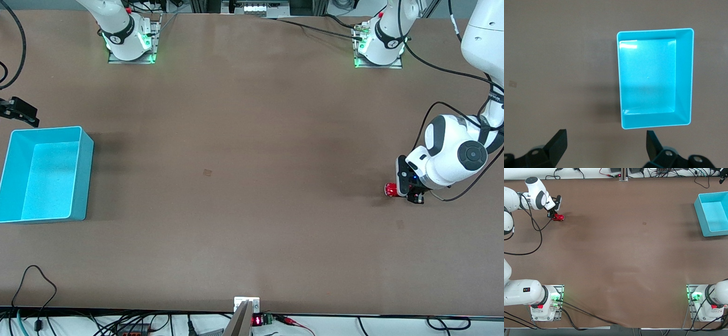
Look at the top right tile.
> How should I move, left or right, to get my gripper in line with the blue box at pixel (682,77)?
right
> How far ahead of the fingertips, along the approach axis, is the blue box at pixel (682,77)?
approximately 0.335 m
